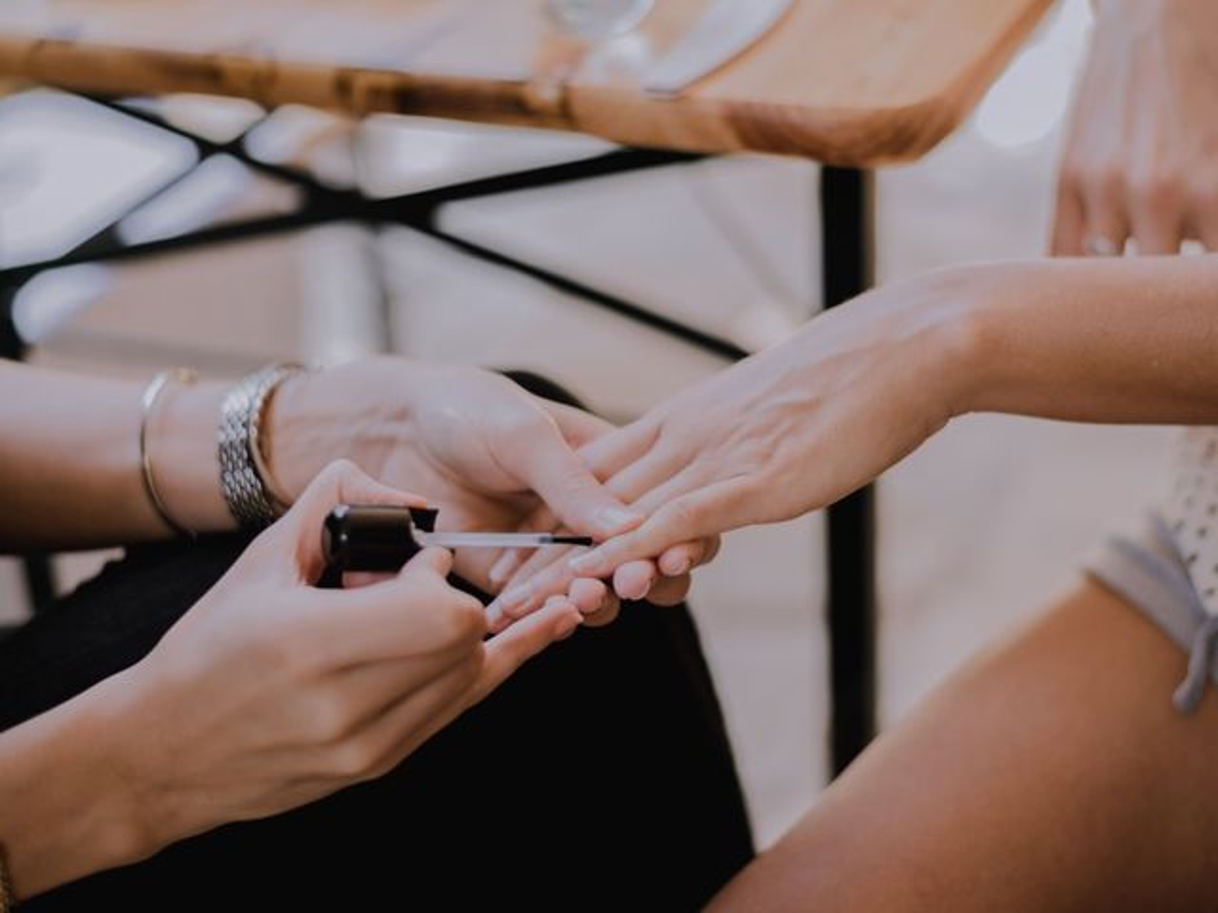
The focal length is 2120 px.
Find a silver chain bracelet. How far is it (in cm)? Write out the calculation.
Pixel: (248, 447)
Opposite edges: (244, 527), (257, 371)
Apparent span = sqrt((257 - 244)^2 + (527 - 371)^2) = 157 px
Real span ≈ 6.0 cm
Distance from the camera = focal length * real span / apparent span = 2120 * 6.0 / 157 = 81.0 cm
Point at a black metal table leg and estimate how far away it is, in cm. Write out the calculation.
Pixel: (861, 505)
Opposite edges: (849, 174), (849, 761)
Apparent span = 761 - 174 = 587 px
Real span ≈ 27.6 cm
Distance from the camera = focal length * real span / apparent span = 2120 * 27.6 / 587 = 99.7 cm
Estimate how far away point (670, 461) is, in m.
0.787
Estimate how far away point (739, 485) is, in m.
0.757
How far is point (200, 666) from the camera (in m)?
0.651
